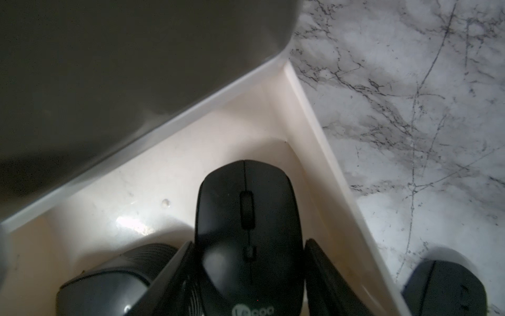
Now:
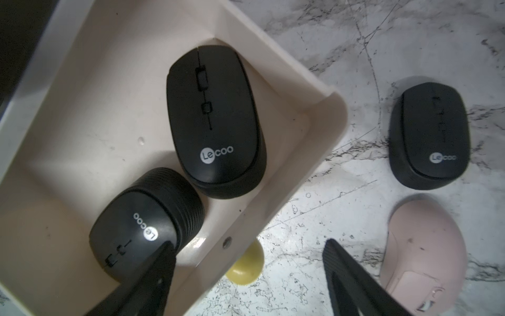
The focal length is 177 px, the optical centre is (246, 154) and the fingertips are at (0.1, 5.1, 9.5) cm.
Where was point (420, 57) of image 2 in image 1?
[460, 232]
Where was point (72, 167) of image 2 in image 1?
[80, 194]
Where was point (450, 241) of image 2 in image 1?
out of view
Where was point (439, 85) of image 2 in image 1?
[470, 274]
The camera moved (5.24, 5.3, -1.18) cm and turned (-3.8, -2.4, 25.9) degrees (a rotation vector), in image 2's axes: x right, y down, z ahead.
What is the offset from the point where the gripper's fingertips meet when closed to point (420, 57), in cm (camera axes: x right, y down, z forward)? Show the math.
In image 1: (460, 232)
Lens distortion: small
With the camera's turn undone = (460, 232) rotated by (3.8, 2.4, -25.9) degrees = (488, 116)
Disparity in x = 488 - 420 = 68 px
Pixels from centre = 488 - 246 = 242 px
Depth = (focal length * move right - pixels from centre * move ahead) / disparity = (177 * 5.24 - 242 * (-1.18)) / 68 = (927.48 - (-285.56)) / 68 = 1213.04 / 68 = 17.8 cm
Right of the camera ≈ 17.6 cm
Down from the camera ≈ -9.1 cm
Offset = (right, down, depth) - fingertips = (17.6, -9.1, 17.8) - (0.1, 5.1, 9.5) = (17.5, -14.2, 8.3) cm
Is that point where the fingertips would close? no
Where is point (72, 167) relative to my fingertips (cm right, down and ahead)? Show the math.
In image 1: (80, 194)
Lens distortion: small
With the camera's turn undone = (80, 194) rotated by (3.8, 2.4, -25.9) degrees = (126, 244)
Disparity in y = 244 - 167 = 77 px
Pixels from centre = 244 - 154 = 90 px
Depth = (focal length * move down - pixels from centre * move ahead) / disparity = (177 * 5.3 - 90 * (-1.18)) / 77 = (938.1 - (-106.2)) / 77 = 1044.3 / 77 = 13.6 cm
Right of the camera = (x - centre x) * depth / focal length = (72 - 246) * 13.6 / 177 = -13.4 cm
Down from the camera = (y - centre y) * depth / focal length = (167 - 154) * 13.6 / 177 = 1.0 cm
Offset = (right, down, depth) - fingertips = (-13.4, 1.0, 13.6) - (0.1, 5.1, 9.5) = (-13.5, -4.1, 4.1) cm
Is that point where the fingertips would close? no
